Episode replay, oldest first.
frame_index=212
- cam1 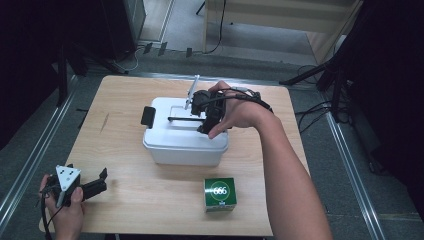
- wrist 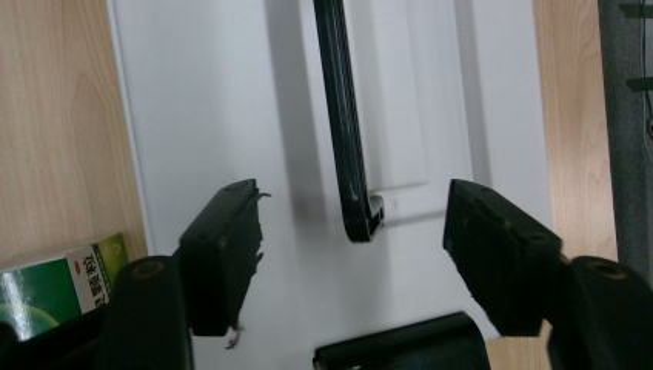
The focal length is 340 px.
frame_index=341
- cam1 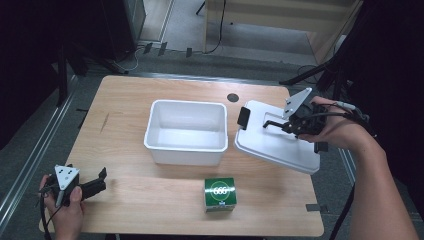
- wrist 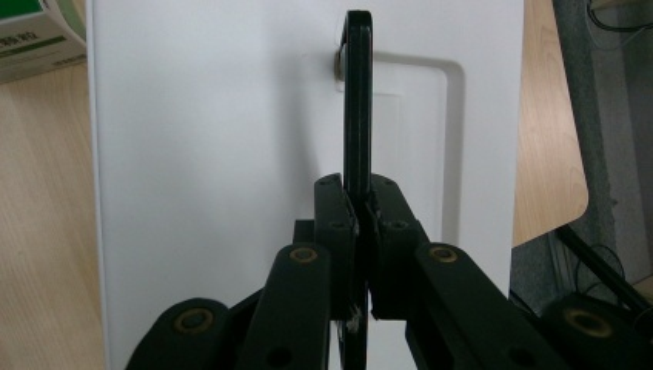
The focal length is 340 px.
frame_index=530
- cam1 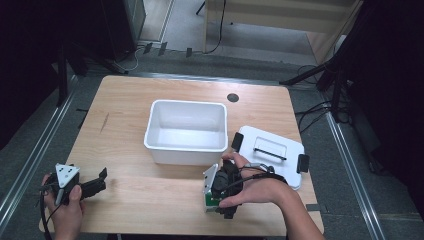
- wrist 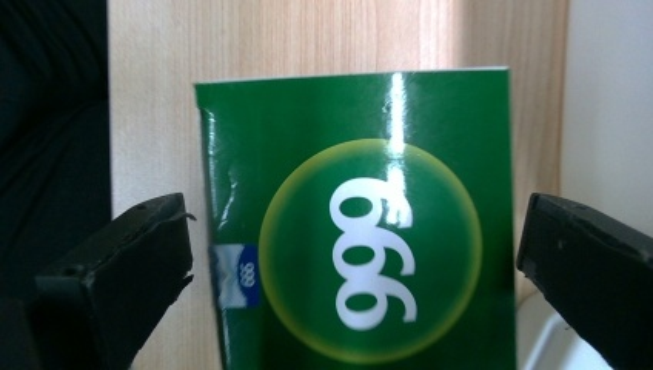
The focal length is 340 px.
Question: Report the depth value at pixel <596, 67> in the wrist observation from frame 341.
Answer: Roughly 123.9 centimeters.

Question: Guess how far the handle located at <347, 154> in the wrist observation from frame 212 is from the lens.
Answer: Roughly 11.4 centimeters.

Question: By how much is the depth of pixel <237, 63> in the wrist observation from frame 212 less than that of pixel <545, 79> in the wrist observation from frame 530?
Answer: 3.2 centimeters.

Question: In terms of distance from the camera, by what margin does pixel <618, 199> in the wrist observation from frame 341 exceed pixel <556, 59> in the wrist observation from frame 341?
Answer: Roughly 92.1 centimeters.

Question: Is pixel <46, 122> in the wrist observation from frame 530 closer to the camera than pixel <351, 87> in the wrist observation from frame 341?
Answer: No.

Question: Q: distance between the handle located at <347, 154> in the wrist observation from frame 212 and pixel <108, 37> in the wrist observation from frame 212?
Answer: Roughly 23.0 centimeters.

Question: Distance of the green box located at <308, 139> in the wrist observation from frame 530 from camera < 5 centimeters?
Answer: No.

